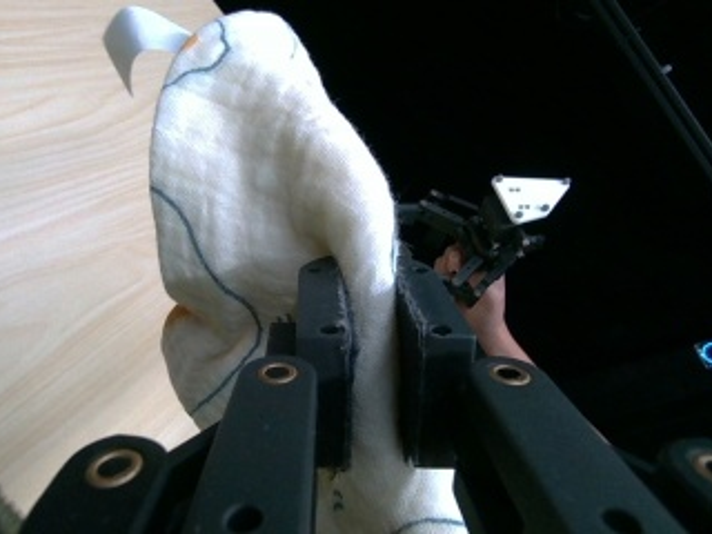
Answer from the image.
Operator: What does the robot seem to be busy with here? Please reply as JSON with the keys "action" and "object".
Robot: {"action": "gripping and holding", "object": "fabric item"}
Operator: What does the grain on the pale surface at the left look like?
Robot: It has a light wood grain with soft, streaky lines.
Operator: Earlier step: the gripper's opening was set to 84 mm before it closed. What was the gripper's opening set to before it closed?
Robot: The gripper's opening was set to 84 mm.
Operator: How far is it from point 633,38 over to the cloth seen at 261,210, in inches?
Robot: It comes to 41.7 inches.
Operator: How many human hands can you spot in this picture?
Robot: There is one human hand in view.
